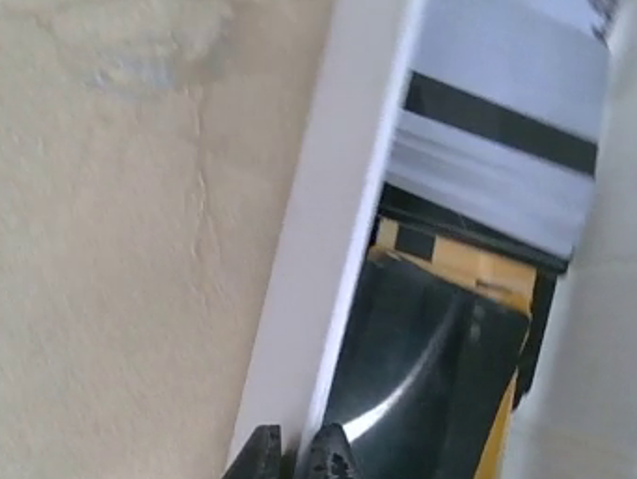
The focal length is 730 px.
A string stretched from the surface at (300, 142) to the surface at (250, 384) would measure 0.073 meters.
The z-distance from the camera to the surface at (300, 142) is 0.219 meters.
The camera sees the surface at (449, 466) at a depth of 0.199 meters.
